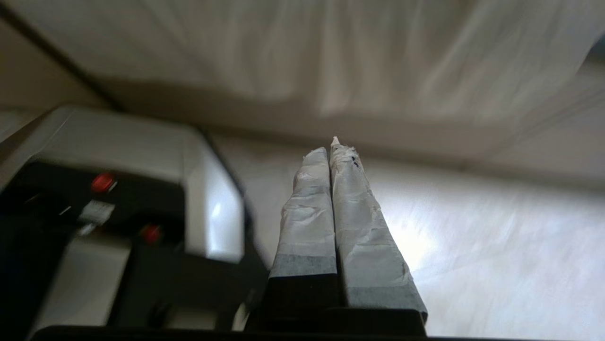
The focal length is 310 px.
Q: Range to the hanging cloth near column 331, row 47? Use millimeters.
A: About 353 mm
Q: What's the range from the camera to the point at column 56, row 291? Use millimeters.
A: About 451 mm
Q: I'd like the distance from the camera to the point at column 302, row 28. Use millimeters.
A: About 337 mm
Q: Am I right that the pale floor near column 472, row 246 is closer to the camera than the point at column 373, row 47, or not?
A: No
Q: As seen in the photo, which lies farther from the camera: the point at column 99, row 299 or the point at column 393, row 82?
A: The point at column 99, row 299
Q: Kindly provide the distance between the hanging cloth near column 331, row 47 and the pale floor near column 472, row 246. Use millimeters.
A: About 599 mm
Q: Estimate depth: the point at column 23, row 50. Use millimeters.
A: About 438 mm
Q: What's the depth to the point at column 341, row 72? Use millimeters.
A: About 386 mm
